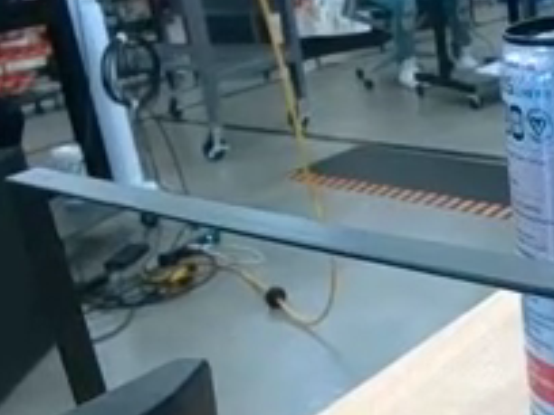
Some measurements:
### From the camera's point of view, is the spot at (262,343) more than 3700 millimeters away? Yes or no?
no

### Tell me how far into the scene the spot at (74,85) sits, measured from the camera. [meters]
about 3.727 meters

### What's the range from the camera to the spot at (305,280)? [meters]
about 2.887 meters

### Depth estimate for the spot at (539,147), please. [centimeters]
about 26.9 centimeters

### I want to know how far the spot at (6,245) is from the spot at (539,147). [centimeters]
about 252.5 centimeters

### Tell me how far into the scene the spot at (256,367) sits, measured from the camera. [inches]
about 93.6 inches

